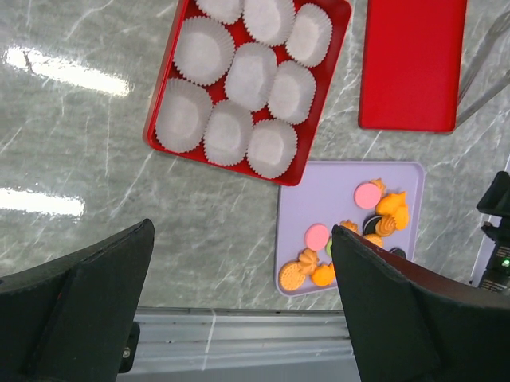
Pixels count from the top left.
Prompt: Is the small orange cookie at pixel x=291, y=278 small enough across to fit a 2 cm opening? Answer in JSON.
Response: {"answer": false}

Prompt: checking depth order, the red box at pixel x=307, y=131 or the small orange cookie at pixel x=291, y=278 nearer the camera? Answer in JSON.
Response: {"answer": "red box"}

